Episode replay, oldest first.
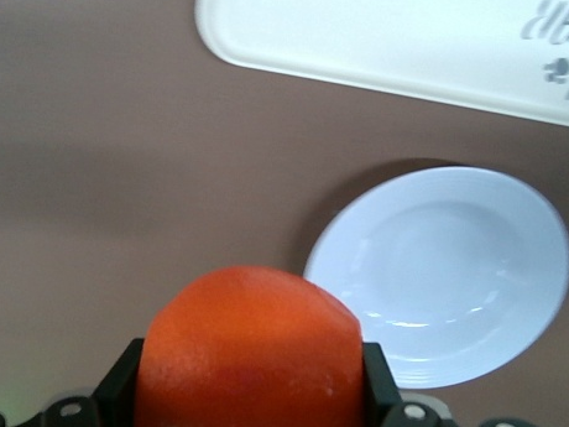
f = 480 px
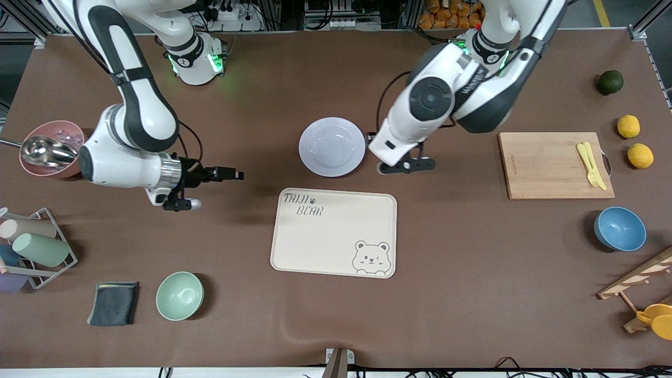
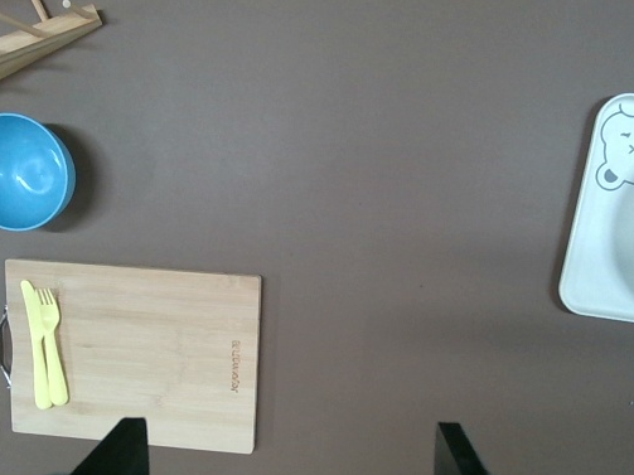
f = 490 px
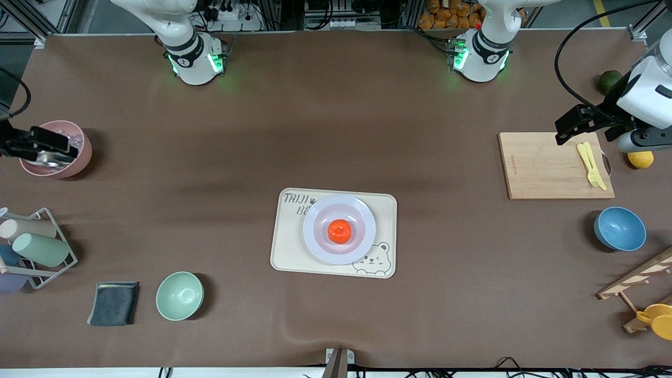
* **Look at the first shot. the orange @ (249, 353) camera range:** 0.122 metres.
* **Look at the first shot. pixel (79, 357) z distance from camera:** 0.464 metres.
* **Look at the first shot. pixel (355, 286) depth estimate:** 0.414 metres.
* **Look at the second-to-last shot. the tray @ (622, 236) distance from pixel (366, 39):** 0.389 metres.
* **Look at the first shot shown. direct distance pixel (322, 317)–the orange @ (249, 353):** 0.023 metres.
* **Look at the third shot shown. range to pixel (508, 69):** 0.580 metres.
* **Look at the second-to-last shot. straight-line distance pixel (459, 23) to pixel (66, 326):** 0.613 metres.
